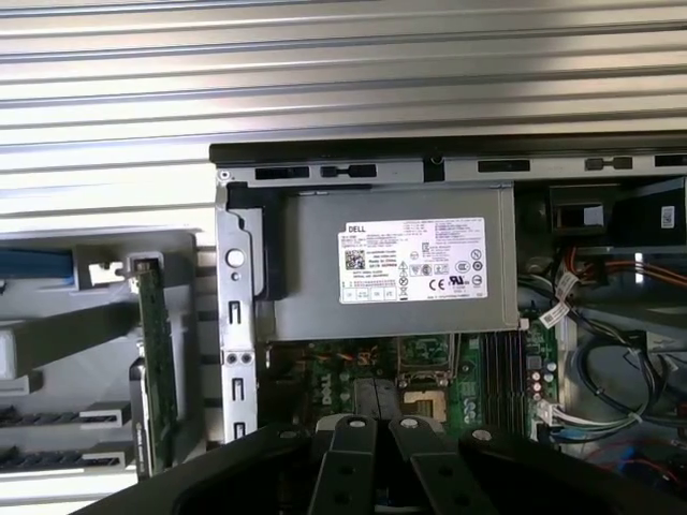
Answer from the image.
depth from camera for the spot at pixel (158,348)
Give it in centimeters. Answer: Roughly 32.1 cm from the viewpoint.
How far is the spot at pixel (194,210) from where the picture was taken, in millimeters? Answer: Roughly 375 mm from the viewpoint.
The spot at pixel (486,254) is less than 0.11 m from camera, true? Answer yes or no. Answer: No
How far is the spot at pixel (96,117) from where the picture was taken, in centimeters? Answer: Maybe 37.4 cm.
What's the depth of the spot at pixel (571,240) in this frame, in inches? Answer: Around 12.7 in.
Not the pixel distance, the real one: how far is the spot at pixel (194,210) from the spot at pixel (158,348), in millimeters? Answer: About 124 mm, straight-line.
